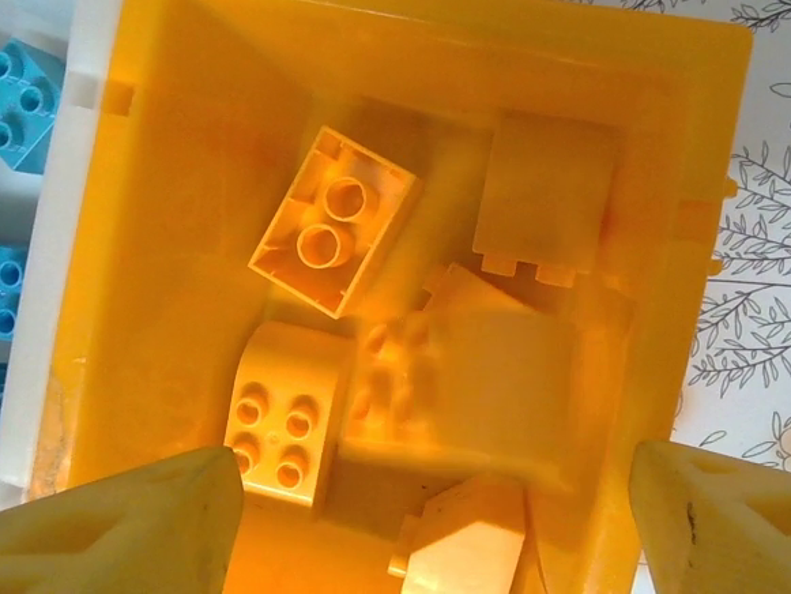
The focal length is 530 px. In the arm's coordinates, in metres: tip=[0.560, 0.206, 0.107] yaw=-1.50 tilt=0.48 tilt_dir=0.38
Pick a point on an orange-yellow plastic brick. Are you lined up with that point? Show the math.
Orange-yellow plastic brick: pixel (553, 164)
Going straight down, the gripper lands at: (467, 388)
Offset right in the image ≈ 0.024 m
Offset up in the image ≈ 0.062 m
Image right, in the arm's axes = (cos(yaw), sin(yaw)) = (cos(-1.50), sin(-1.50)) = (0.071, -0.997)
Image up, in the arm's axes = (-sin(yaw), cos(yaw)) = (0.997, 0.071)
Move = offset right · image right + offset up · image up = 0.024 · (0.071, -0.997) + 0.062 · (0.997, 0.071) = (0.064, -0.020) m
Target = tip + move = (0.560, 0.206) + (0.064, -0.020) = (0.624, 0.186) m
Distance to move = √(0.064² + (-0.020)²) = 0.067 m
Lined up (within 0.02 m)? 0.067 ≥ 0.02, so no
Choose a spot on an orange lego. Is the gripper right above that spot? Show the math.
Orange lego: pixel (326, 240)
Going straight down, the gripper lands at: (467, 388)
Offset right in the image ≈ -0.041 m
Offset up in the image ≈ 0.045 m
Image right, in the arm's axes = (cos(yaw), sin(yaw)) = (cos(-1.50), sin(-1.50)) = (0.071, -0.997)
Image up, in the arm's axes = (-sin(yaw), cos(yaw)) = (0.997, 0.071)
Move = offset right · image right + offset up · image up = -0.041 · (0.071, -0.997) + 0.045 · (0.997, 0.071) = (0.042, 0.044) m
Target = tip + move = (0.560, 0.206) + (0.042, 0.044) = (0.602, 0.250) m
Distance to move = √(0.042² + 0.044²) = 0.061 m
Lined up (within 0.02 m)? 0.061 ≥ 0.02, so no
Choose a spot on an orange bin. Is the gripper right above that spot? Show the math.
Orange bin: pixel (251, 48)
Going straight down, the gripper lands at: (467, 388)
Offset right in the image ≈ -0.049 m
Offset up in the image ≈ 0.091 m
Image right, in the arm's axes = (cos(yaw), sin(yaw)) = (cos(-1.50), sin(-1.50)) = (0.071, -0.997)
Image up, in the arm's axes = (-sin(yaw), cos(yaw)) = (0.997, 0.071)
Move = offset right · image right + offset up · image up = -0.049 · (0.071, -0.997) + 0.091 · (0.997, 0.071) = (0.087, 0.055) m
Target = tip + move = (0.560, 0.206) + (0.087, 0.055) = (0.647, 0.261) m
Distance to move = √(0.087² + 0.055²) = 0.103 m
Lined up (within 0.02 m)? 0.103 ≥ 0.02, so no
